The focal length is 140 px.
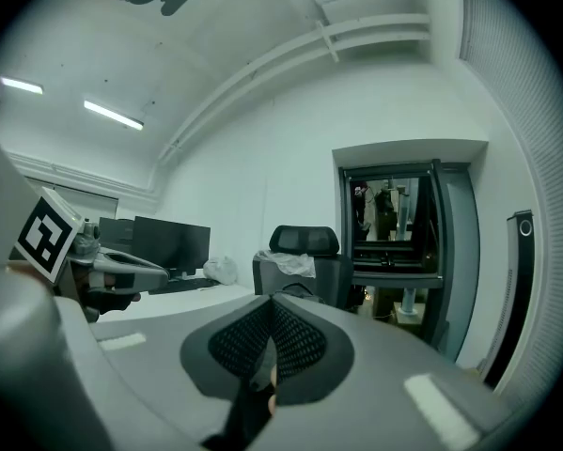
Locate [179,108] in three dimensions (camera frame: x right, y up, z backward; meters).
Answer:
(-1.791, 2.118, -1.768)

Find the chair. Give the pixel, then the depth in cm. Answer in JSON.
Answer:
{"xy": [304, 241], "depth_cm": 75.2}

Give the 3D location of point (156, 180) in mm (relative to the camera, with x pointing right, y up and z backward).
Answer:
(-2955, 1074, -2618)

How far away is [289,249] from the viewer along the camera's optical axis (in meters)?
0.733

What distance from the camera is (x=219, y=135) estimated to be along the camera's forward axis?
183.1cm

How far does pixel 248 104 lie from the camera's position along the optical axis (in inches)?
63.22

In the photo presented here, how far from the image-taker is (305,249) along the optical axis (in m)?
0.732

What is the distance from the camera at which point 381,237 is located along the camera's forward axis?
1.175 metres

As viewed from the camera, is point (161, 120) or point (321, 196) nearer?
point (321, 196)

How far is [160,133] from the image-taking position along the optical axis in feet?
7.245

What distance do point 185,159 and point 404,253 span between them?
12.332 ft

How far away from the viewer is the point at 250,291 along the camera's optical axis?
100.6 centimetres

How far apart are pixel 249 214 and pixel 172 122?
9.384 ft

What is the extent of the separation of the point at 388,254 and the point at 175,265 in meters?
1.802

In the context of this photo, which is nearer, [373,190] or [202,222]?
[373,190]

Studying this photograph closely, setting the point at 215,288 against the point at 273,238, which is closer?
the point at 273,238

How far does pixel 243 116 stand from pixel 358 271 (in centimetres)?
216.8

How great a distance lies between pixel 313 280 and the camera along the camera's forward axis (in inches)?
26.15
